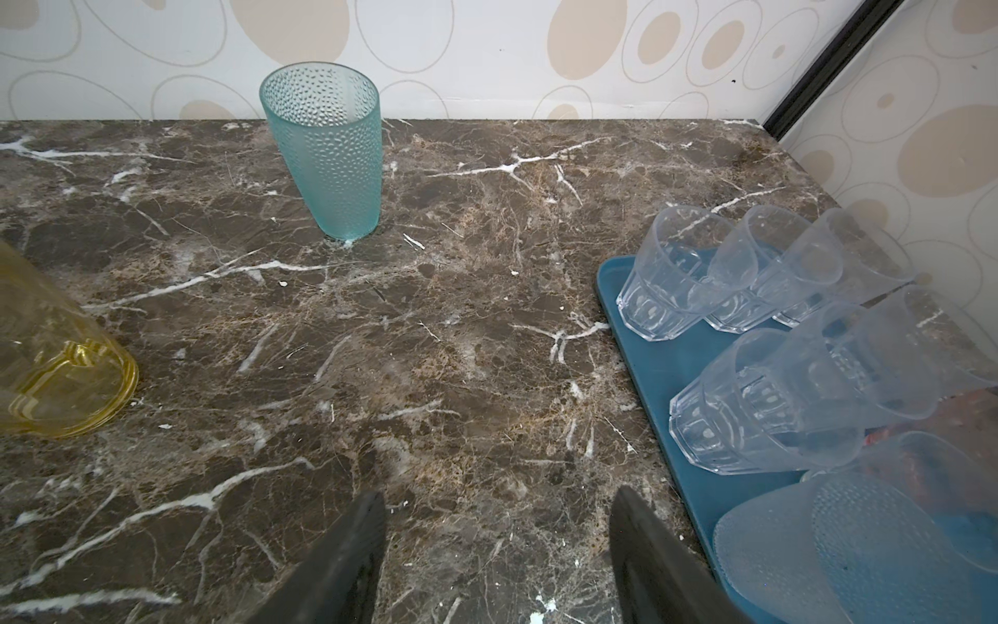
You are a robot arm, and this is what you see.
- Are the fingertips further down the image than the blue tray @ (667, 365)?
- Yes.
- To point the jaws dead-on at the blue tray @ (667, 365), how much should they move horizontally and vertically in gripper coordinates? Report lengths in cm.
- Right: 15.8 centimetres and down: 10.0 centimetres.
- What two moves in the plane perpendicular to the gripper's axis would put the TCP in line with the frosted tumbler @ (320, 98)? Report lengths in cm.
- Left: 14.0 centimetres and up: 10.3 centimetres.
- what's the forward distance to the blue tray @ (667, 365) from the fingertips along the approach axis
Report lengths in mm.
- 203 millimetres.
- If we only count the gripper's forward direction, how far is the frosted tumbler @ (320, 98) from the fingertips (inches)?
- 10.2 inches.
